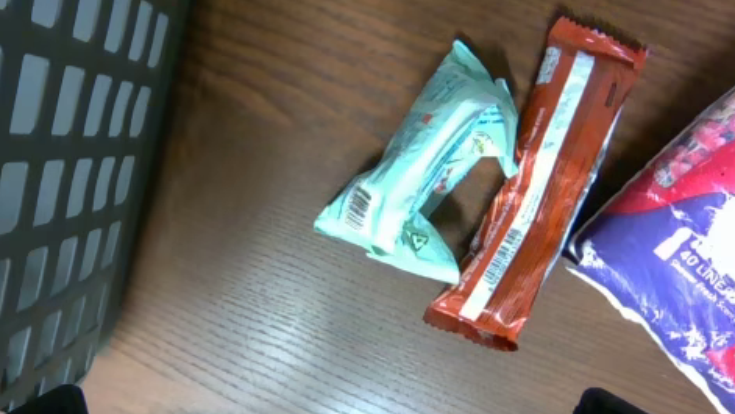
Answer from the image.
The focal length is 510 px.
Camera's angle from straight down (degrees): 6°
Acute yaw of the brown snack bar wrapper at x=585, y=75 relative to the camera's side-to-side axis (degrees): 68°
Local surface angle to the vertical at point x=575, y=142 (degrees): 79°
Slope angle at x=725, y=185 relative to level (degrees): 8°
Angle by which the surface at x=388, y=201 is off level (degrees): 24°
